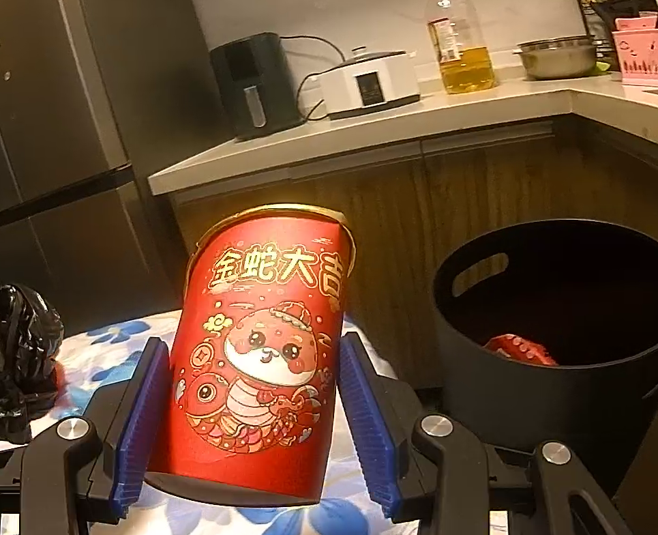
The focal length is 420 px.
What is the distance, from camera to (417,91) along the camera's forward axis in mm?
1063

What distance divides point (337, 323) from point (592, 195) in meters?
0.848

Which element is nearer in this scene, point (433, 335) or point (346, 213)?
point (346, 213)

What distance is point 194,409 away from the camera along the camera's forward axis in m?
0.097

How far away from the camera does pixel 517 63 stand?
3.809 ft

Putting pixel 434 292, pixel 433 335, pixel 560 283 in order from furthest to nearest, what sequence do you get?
pixel 433 335
pixel 560 283
pixel 434 292

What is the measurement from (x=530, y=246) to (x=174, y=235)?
88.0cm

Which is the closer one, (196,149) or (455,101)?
(455,101)

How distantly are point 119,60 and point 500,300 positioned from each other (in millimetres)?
990

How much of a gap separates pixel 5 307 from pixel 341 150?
74.8 centimetres

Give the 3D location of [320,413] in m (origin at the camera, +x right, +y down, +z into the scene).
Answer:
(-0.001, 0.038, 0.106)

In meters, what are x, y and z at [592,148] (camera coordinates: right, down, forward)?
(0.536, -0.220, 0.698)

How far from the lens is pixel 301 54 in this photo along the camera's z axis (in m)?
1.277

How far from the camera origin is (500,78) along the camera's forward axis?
1184mm

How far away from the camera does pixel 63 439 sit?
63 millimetres

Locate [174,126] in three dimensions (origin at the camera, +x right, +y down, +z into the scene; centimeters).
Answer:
(-42.7, -40.0, 108.7)

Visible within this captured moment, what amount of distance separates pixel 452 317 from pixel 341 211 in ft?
1.875

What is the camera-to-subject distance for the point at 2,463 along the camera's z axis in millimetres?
58

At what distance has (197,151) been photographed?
3.880ft

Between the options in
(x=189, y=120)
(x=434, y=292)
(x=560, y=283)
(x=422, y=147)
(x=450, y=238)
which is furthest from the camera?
(x=189, y=120)

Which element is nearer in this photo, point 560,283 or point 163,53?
point 560,283

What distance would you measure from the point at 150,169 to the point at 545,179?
0.926 meters

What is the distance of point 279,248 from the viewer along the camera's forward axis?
4.77 inches
